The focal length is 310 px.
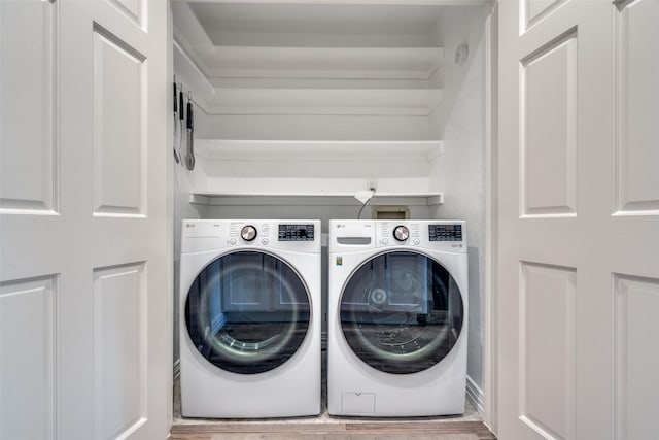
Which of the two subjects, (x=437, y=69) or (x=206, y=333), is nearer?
(x=206, y=333)

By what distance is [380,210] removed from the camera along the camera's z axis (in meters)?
1.95

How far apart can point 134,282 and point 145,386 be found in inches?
15.3

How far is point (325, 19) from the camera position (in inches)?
83.1

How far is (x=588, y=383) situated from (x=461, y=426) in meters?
0.73

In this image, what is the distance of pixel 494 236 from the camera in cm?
137

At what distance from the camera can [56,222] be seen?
0.80m

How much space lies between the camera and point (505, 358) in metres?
1.24

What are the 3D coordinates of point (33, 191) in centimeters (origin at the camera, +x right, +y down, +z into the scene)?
(-72, -7, 76)

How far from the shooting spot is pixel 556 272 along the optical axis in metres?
1.01

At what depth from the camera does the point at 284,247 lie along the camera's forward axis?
1444 mm

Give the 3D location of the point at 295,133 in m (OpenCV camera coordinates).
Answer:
(-0.25, -0.63, 2.28)

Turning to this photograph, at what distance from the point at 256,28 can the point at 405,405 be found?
2.49m

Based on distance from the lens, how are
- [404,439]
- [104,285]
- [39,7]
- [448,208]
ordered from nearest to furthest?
[39,7] → [104,285] → [404,439] → [448,208]

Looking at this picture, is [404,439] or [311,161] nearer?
[404,439]

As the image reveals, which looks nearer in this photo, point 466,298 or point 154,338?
point 154,338

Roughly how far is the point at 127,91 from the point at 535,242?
1.46 metres

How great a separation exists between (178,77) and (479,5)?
1.62 m

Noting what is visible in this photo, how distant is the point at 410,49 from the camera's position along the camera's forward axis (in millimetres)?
2010

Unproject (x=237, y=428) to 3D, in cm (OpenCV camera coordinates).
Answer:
(-42, 95, 143)

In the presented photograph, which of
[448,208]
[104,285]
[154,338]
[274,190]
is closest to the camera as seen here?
[104,285]

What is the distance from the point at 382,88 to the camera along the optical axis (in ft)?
7.33

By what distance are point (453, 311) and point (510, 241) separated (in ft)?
1.45
